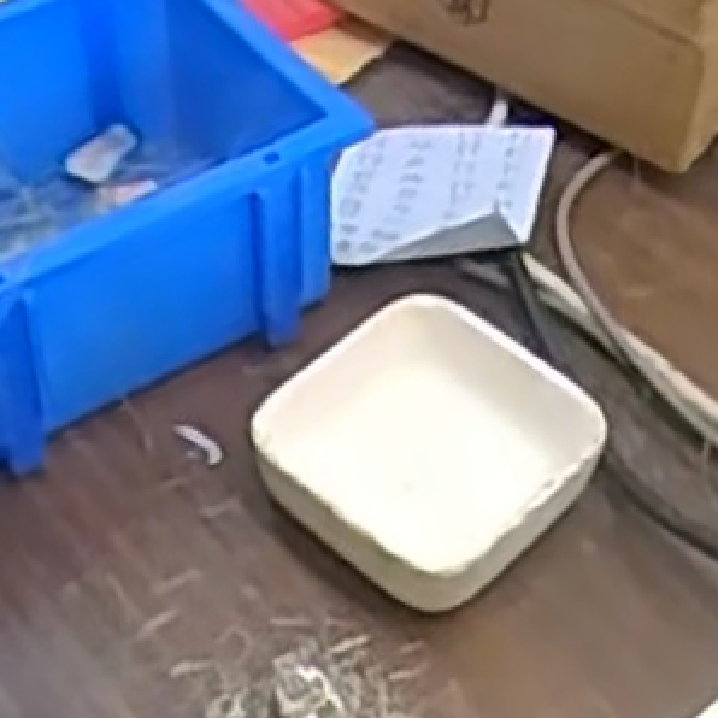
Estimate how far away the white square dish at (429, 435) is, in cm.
51.8
